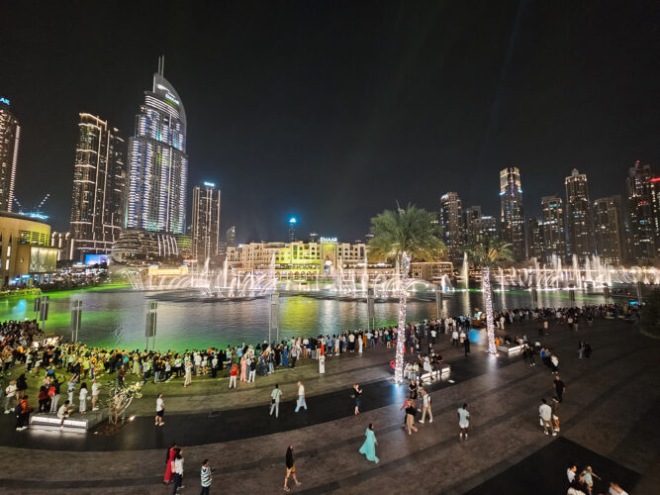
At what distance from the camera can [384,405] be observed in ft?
40.2

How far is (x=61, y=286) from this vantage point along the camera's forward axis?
244 feet

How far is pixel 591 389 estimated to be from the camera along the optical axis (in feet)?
45.2

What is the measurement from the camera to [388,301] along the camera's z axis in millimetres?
59469

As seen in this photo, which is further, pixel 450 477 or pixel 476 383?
pixel 476 383

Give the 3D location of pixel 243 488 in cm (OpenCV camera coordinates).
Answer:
(-231, 646, 764)

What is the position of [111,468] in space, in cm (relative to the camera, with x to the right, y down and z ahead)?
(-644, 651, 838)

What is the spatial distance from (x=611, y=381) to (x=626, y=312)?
1017 inches

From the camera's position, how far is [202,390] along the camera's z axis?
1406 cm

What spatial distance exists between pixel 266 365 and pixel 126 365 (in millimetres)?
7707

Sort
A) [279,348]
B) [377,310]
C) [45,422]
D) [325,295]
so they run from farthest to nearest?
[325,295] > [377,310] > [279,348] > [45,422]

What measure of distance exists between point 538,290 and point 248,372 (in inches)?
3527

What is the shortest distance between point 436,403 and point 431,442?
311 cm

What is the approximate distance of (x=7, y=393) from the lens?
38.3ft

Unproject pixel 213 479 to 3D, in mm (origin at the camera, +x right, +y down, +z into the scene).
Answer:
(-3271, 6500, 7977)

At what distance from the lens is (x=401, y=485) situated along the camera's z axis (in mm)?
7707

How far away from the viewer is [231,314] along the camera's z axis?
137 feet

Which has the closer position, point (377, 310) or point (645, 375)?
point (645, 375)

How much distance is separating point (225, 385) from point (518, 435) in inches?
509

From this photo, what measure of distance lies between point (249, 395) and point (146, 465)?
17.1 feet

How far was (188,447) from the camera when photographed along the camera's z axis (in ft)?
30.8

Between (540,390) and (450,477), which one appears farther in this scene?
(540,390)

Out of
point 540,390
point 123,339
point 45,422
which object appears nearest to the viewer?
point 45,422
